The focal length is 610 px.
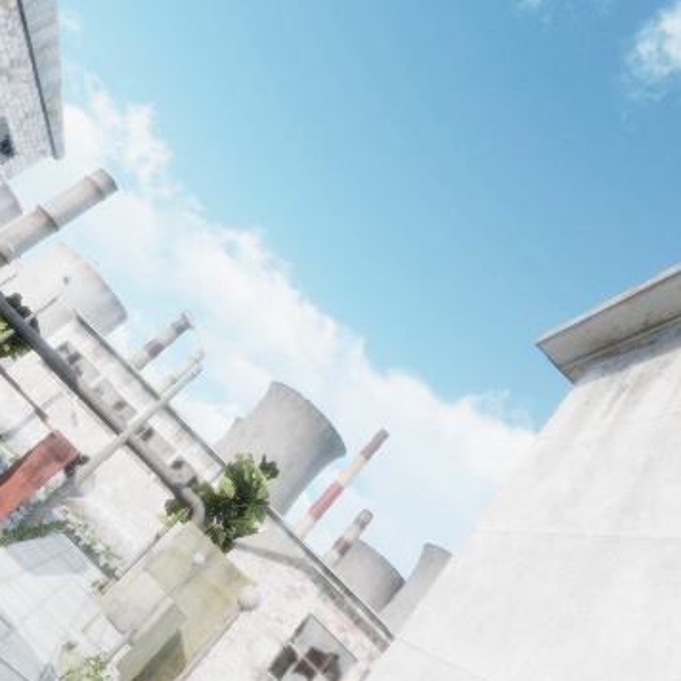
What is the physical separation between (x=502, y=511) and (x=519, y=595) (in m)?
1.49

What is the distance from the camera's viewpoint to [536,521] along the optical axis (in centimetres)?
585

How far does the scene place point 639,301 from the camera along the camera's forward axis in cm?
667

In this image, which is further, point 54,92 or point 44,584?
point 54,92

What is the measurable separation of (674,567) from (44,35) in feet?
80.6

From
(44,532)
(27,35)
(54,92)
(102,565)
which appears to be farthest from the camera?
(102,565)

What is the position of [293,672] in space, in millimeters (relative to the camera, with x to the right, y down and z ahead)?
(-1888, 13748, 26438)

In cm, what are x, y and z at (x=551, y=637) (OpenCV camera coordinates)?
(151, 210, 443)

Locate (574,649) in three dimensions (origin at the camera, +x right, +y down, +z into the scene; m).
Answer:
(1.58, 2.05, 4.16)

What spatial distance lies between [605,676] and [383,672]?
2.71 metres

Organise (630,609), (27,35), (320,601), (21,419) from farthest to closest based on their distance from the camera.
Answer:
1. (21,419)
2. (27,35)
3. (320,601)
4. (630,609)

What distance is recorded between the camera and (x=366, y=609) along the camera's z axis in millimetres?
49078

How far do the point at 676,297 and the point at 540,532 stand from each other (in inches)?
114

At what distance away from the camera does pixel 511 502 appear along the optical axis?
6576 mm

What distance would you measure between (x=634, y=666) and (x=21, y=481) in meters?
8.84

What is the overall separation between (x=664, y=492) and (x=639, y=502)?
224 millimetres

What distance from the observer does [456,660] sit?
515 centimetres

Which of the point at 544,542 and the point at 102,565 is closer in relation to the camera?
the point at 544,542

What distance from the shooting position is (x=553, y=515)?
5684 millimetres

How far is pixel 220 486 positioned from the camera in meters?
30.9

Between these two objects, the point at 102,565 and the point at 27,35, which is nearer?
the point at 27,35

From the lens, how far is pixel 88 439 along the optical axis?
1823 inches

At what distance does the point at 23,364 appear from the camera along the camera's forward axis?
4628cm
